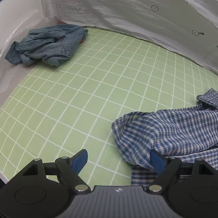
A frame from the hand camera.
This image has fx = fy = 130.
- Of the two, point (96, 36) and the green grid mat located at (88, 93), which one is farther back?
- Looks like point (96, 36).
- Compute the norm of the vector from the green grid mat located at (88, 93) to point (128, 102). Give it in metres. Roughly is fine.
- Looks like 0.10 meters.
- I want to know how far the grey sheet located at (152, 22) is from the camera. Give it in metres. Roughly is fine.
- I'd say 0.42 meters.
- What depth does the camera see point (128, 102) at, in metres? Roughly is fine.
- It's 0.29 meters away.
- From where this photo was taken, how far away is point (94, 129), in metres? Roughly is fine.
- 0.25 meters from the camera.
- How far away does point (96, 83) sit from the point where this was shot, in metres? Roughly is fine.
- Around 0.32 meters.
- What is the distance between the camera and point (89, 65), in metres? Roughly is fine.
- Estimated at 0.36 meters.
- From where this photo was taken, how far away is point (189, 156), in metres? Roughly is fine.
- The camera is 0.17 meters from point (189, 156).
